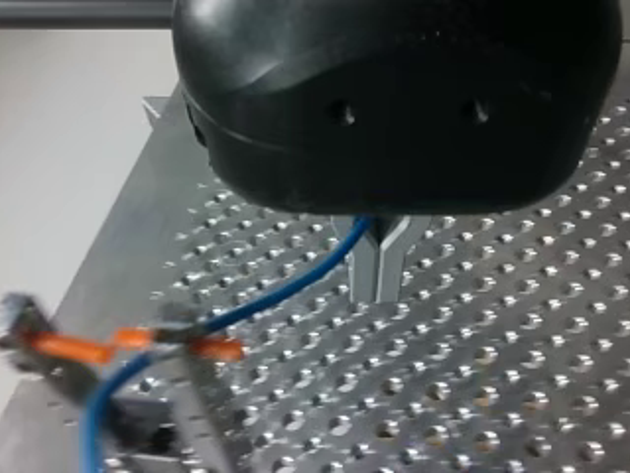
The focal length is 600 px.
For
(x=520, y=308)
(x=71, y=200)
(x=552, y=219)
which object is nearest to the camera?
(x=520, y=308)

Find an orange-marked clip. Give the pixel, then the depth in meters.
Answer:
(172, 334), 0.089 meters

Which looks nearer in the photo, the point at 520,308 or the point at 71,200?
the point at 520,308

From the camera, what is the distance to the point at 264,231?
0.32m

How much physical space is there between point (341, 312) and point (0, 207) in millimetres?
1378

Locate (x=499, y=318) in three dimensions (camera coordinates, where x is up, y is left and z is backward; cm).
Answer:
(-3.8, -8.6, -27.7)

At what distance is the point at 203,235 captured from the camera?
32.3cm

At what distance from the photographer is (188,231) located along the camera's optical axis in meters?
0.33

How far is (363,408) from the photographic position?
0.825 feet

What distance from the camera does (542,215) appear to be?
1.050 feet

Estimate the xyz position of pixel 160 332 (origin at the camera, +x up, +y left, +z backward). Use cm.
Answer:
(-1.4, 2.3, -8.9)

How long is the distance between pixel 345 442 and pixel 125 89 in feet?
5.29

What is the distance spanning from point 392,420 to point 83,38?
1908 millimetres

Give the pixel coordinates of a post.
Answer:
[195,414]

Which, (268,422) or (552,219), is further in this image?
(552,219)

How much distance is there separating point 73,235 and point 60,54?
2.465ft

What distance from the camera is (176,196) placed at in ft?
1.16

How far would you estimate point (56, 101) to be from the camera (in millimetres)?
1680

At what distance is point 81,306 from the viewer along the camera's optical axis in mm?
305
